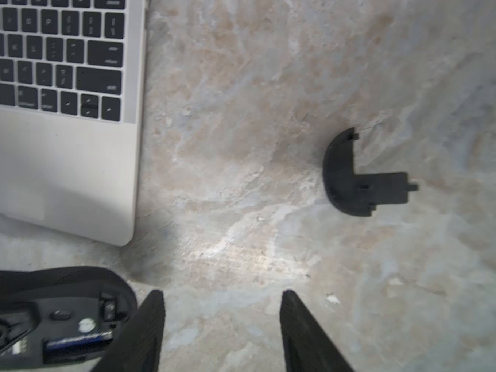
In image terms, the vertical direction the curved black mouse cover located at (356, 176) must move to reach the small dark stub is down.
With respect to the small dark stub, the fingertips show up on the right side of the frame.
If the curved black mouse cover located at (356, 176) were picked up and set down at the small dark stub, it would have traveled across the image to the left.
